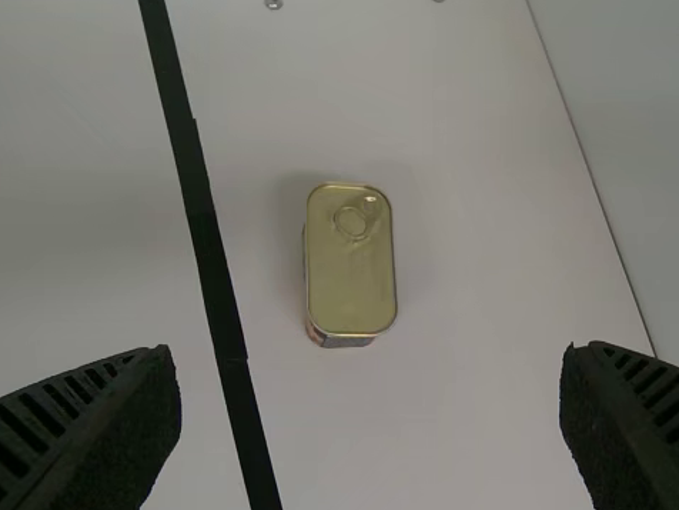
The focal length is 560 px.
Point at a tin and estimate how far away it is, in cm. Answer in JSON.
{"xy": [351, 267], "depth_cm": 35.0}
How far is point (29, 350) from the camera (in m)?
0.334
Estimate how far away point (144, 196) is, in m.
0.375
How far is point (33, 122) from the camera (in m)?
0.369
